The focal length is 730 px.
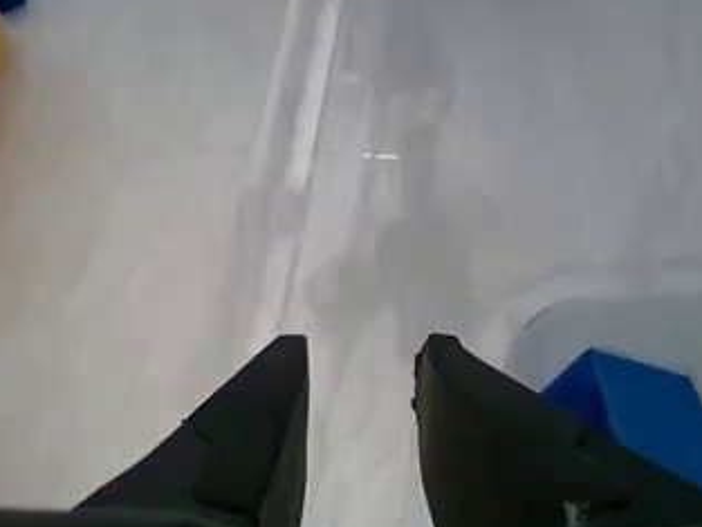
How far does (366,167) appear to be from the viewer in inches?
16.35

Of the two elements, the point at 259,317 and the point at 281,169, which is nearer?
the point at 259,317

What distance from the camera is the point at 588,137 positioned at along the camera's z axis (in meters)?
0.404

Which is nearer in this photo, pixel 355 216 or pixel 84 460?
pixel 84 460

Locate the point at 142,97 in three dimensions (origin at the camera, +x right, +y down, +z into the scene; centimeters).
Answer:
(-13.7, -10.9, 46.3)

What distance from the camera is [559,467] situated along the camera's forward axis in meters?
0.068

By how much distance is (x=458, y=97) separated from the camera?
0.428 metres

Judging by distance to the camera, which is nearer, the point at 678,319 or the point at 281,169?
the point at 678,319

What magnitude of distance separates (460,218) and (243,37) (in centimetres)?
19.8

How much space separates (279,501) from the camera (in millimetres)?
74

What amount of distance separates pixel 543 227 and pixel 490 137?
0.062 meters

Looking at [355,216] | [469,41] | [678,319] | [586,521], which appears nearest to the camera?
[586,521]

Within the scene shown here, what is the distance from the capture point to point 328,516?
0.334 metres

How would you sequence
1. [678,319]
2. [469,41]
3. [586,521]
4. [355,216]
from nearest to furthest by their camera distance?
[586,521] → [678,319] → [355,216] → [469,41]

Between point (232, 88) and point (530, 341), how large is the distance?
0.785 ft

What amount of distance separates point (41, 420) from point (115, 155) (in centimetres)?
16.9

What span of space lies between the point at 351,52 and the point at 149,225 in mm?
166

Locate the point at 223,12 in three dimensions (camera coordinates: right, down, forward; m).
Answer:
(-0.088, -0.172, 0.487)

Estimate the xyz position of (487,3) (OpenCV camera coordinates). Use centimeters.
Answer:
(8.3, -16.1, 45.7)

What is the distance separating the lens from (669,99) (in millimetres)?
408

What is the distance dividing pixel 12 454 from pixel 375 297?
8.16 inches

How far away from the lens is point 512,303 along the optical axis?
36.8 cm

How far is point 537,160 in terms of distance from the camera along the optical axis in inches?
15.84
